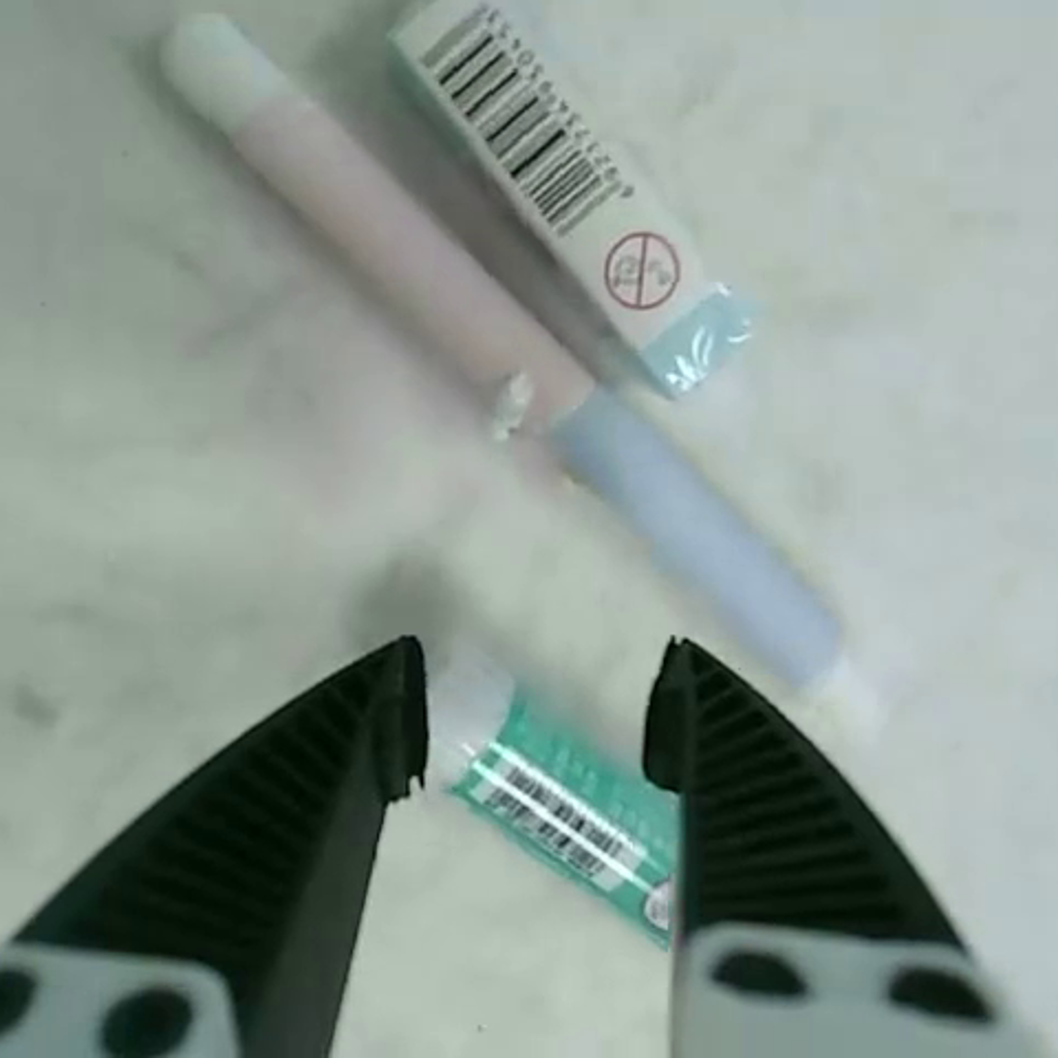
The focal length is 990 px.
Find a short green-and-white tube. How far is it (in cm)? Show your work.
Location: (571, 818)
Edge pixels: (524, 845), (592, 747)
Size in the image = sqrt((592 - 524)^2 + (845 - 747)^2) = 119 px
True size: about 1.8 cm
Distance = focal length * true size / size in the image = 990 * 1.8 / 119 = 15.0 cm
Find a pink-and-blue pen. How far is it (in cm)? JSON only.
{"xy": [457, 309], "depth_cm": 13.9}
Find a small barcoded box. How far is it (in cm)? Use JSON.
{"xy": [556, 179], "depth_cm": 13.0}
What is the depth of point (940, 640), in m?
0.161
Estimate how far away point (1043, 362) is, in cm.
15.1
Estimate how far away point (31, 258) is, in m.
0.139
